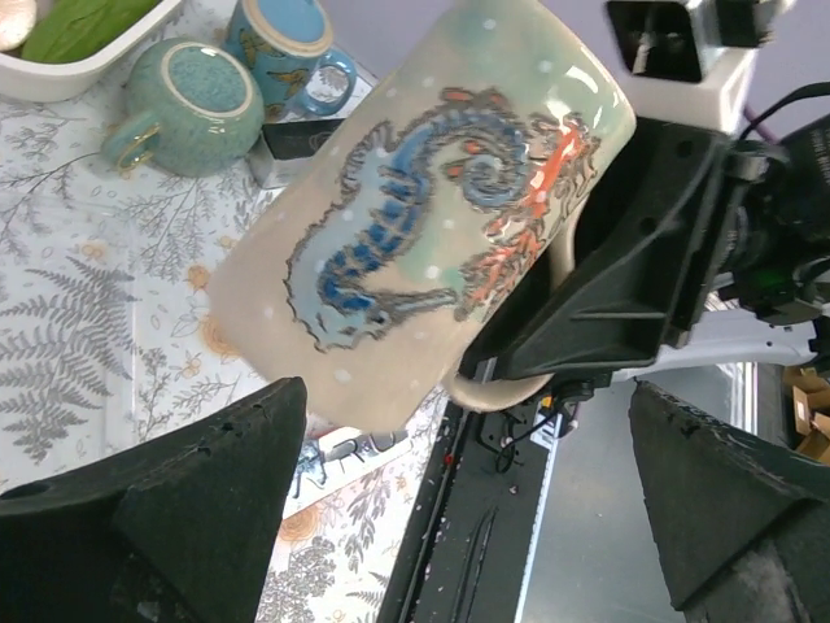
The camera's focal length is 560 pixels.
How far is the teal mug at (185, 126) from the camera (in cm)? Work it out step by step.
Actual size ≈ 11.4 cm
Opposite edges: (168, 170), (217, 48)
Size in the image = sqrt((217 - 168)^2 + (170 - 48)^2) = 131 px
Depth = focal length * actual size / size in the image = 560 * 11.4 / 131 = 48.7 cm
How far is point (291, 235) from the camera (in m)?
0.167
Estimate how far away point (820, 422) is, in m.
2.715
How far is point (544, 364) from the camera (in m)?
0.221
